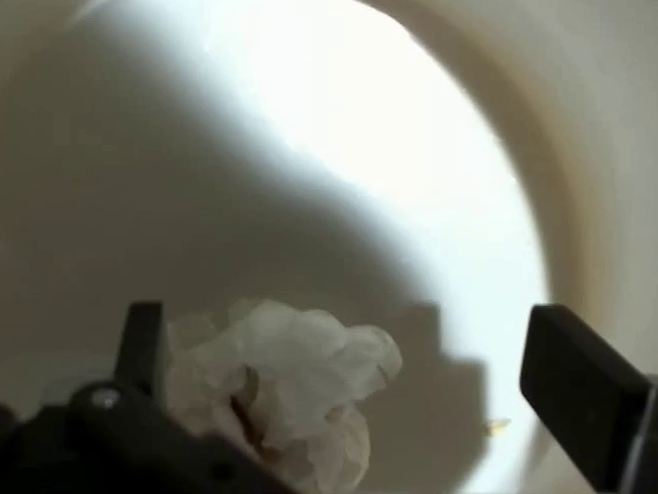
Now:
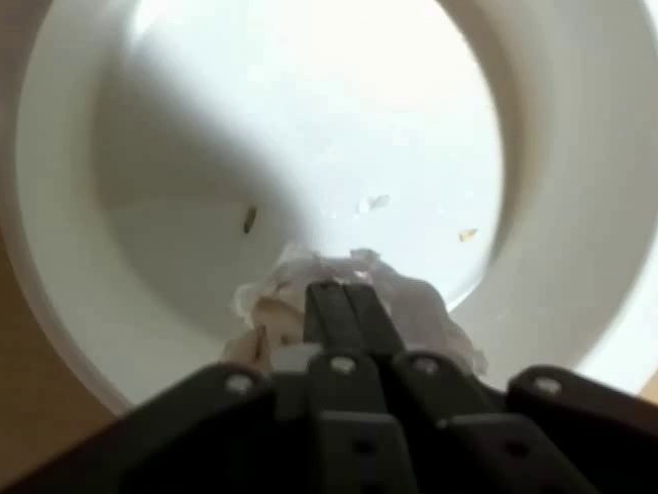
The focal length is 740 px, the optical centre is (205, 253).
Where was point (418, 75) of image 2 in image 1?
[427, 188]
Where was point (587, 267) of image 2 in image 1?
out of view
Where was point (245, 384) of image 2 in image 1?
on the gripper
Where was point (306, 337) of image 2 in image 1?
on the gripper
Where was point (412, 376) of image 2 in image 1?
on the gripper
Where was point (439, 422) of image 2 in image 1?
on the gripper
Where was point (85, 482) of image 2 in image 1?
on the gripper
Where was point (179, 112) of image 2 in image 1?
[69, 229]
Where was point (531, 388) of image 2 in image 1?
on the gripper
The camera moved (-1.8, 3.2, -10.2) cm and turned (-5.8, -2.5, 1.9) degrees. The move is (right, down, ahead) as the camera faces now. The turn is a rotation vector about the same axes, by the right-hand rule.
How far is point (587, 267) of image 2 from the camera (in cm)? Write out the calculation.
In image 1: out of view, so can't triangulate
Depth ≈ 26.0 cm
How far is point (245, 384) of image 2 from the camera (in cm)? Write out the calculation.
In image 1: it moves with the camera, so can't triangulate
Depth ≈ 12.0 cm
